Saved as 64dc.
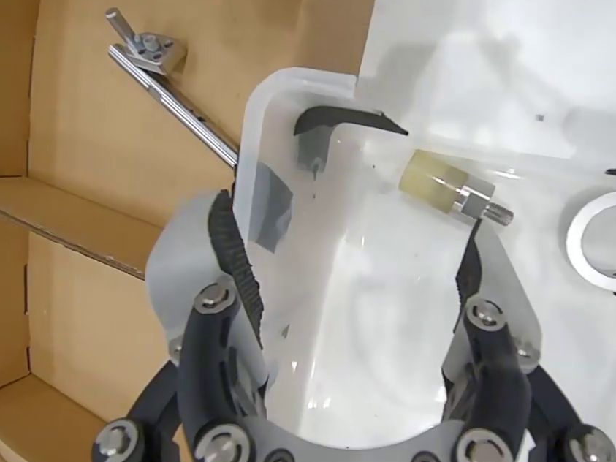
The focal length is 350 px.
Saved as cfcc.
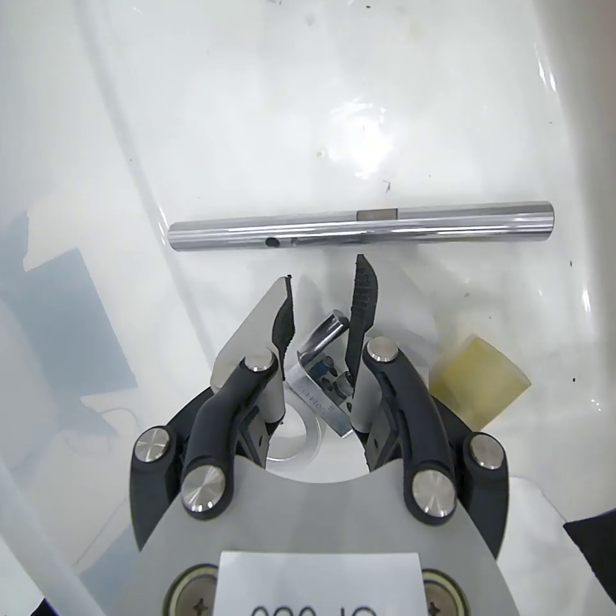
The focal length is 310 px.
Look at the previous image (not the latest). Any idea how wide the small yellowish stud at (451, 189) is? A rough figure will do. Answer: 1 inch.
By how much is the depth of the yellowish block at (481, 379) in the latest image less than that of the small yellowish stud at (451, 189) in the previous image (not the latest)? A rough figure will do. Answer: 2 inches.
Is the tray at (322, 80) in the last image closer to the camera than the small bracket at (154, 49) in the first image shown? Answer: Yes.
